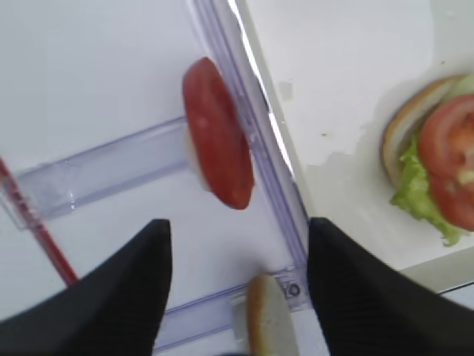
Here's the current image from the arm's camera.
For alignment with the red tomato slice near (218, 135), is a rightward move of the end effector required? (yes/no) No
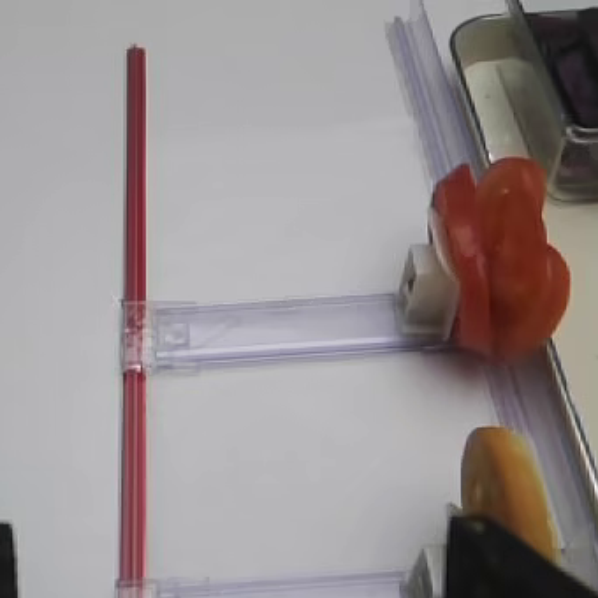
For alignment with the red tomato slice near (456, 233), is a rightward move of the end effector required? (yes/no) Yes
